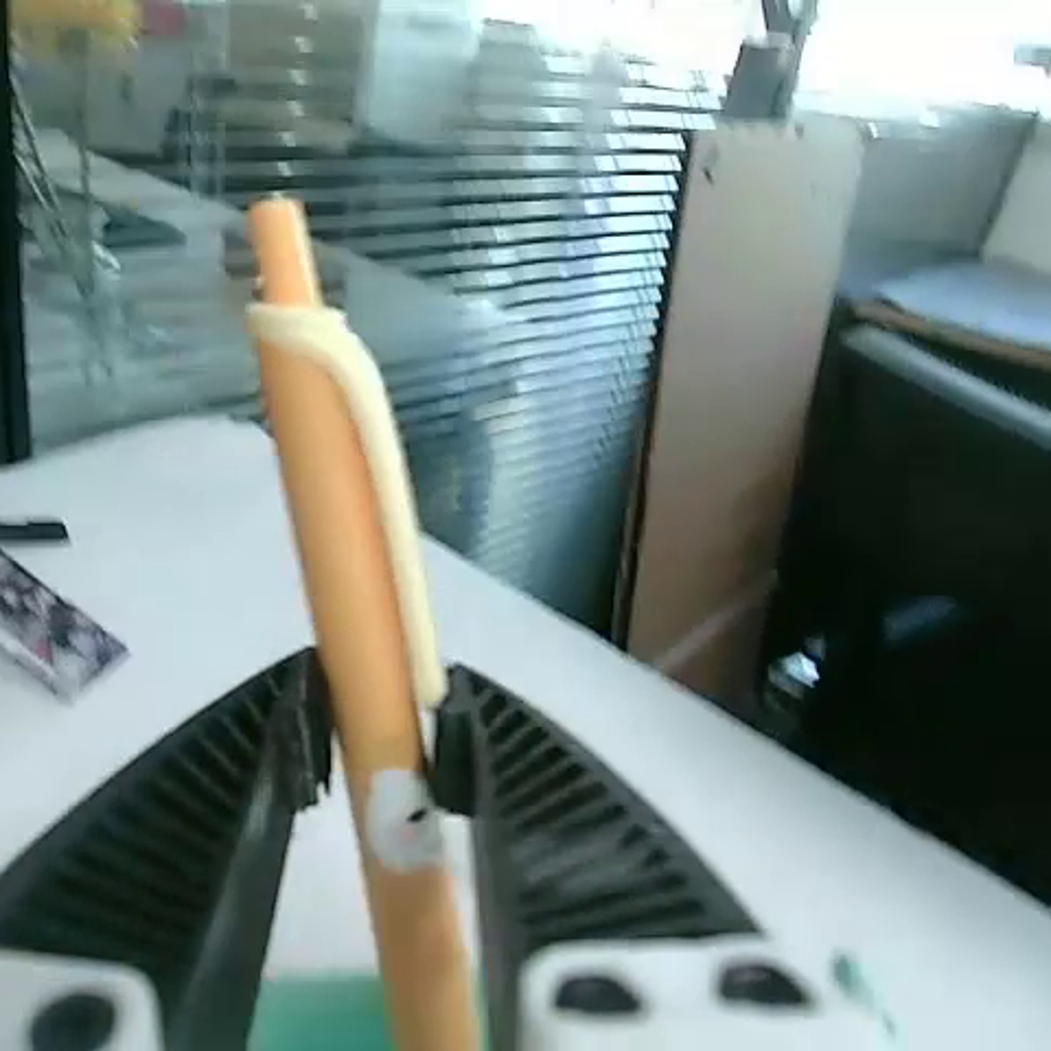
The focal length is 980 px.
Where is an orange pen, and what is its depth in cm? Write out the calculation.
Pixel: (327, 406)
Edge pixels: (315, 636), (427, 613)
Size in pixels = √((427 - 315)² + (636 - 613)²) = 114 px
Actual size ≈ 1.5 cm
Depth = focal length · actual size / size in pixels = 980 · 1.5 / 114 = 12.9 cm
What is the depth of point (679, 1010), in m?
0.074
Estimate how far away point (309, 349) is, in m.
0.123
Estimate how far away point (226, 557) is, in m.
0.601
